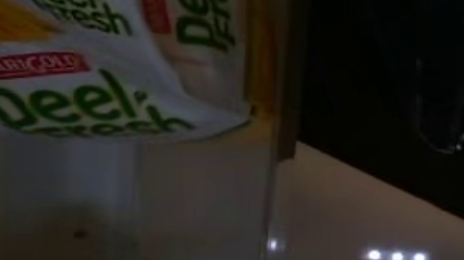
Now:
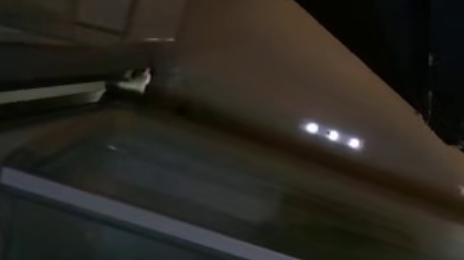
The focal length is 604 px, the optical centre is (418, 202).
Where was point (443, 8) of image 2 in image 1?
on the gripper
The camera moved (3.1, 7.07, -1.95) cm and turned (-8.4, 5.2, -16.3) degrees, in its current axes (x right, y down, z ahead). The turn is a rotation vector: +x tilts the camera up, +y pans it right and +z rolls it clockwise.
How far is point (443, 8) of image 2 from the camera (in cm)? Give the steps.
Match in image 1: it moves with the camera, so can't triangulate
Depth ≈ 7.5 cm
